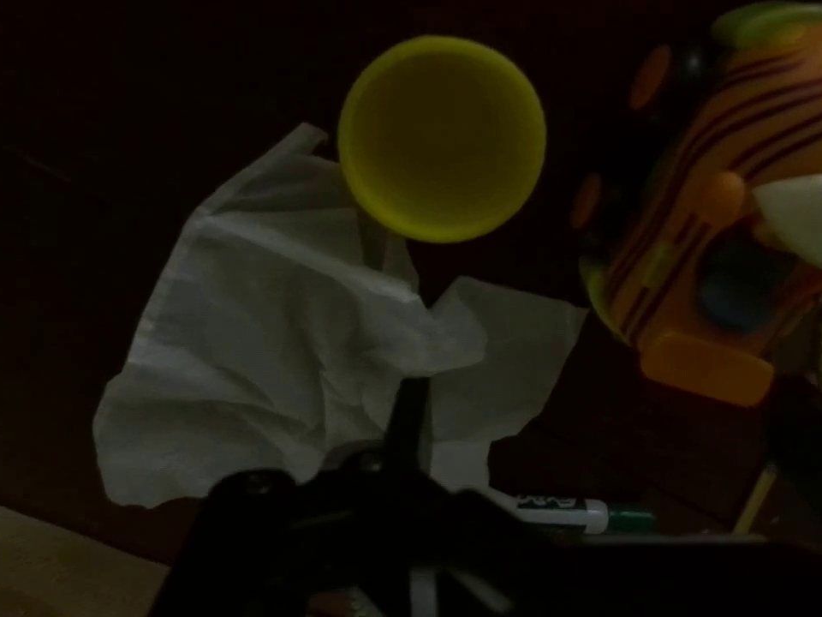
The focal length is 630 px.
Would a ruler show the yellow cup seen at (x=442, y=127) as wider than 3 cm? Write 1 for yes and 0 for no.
1

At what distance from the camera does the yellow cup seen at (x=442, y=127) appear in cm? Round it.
20 cm

